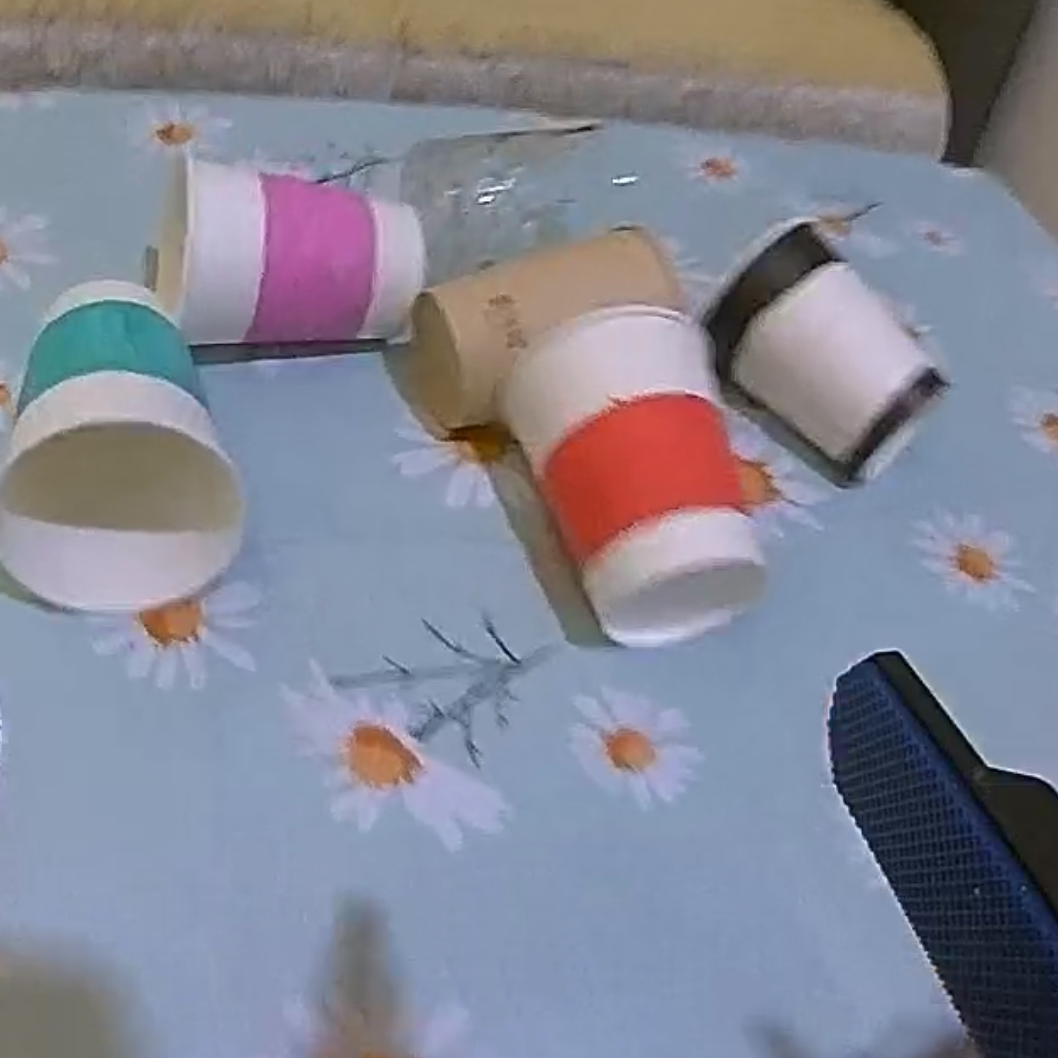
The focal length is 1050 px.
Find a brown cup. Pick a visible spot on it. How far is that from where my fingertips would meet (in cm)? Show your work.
Where the fingertips would meet: pixel (419, 648), depth ~ 13.1 cm
Brown cup: pixel (476, 324), depth ~ 35.8 cm
Ahead = object depth - fingertip depth = 35.8 - 13.1 = 22.7 cm
Right of the fingertips ~ 1.9 cm
Down from the fingertips ~ -5.3 cm
Total distance = sqrt(ahead**2 + right**2 + down**2) = sqrt(22.7**2 + 1.9**2 + (-5.3)**2) = 23.4 cm
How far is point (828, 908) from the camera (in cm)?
25.8
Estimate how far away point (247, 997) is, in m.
0.22
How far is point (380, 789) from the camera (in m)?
0.27
